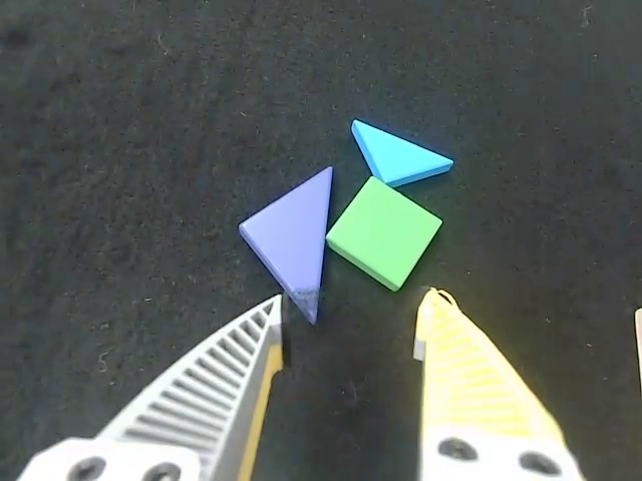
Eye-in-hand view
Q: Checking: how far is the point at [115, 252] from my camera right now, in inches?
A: 7.0 in
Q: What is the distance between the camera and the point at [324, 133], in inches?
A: 8.1 in
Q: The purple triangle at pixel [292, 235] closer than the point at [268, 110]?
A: yes
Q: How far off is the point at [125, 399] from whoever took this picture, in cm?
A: 15.9 cm
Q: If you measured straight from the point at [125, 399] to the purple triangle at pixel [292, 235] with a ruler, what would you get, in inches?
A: 3.2 in
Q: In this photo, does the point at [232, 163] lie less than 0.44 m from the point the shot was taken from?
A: yes
